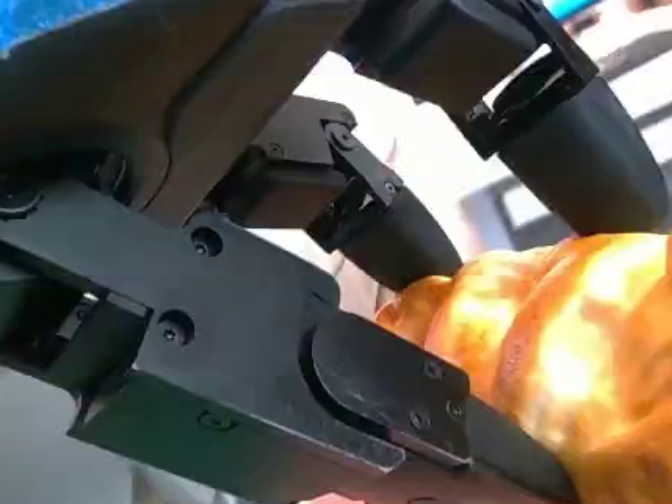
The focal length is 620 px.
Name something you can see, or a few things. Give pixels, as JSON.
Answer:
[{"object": "golden crust", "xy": [643, 384]}]

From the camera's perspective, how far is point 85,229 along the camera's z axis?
0.064 meters

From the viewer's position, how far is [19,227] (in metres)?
0.059

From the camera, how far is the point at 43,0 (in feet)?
0.170

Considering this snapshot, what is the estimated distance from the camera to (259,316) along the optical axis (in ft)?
0.240

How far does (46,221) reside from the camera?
61 millimetres

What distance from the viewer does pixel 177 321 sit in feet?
0.224

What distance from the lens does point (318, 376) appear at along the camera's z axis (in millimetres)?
73
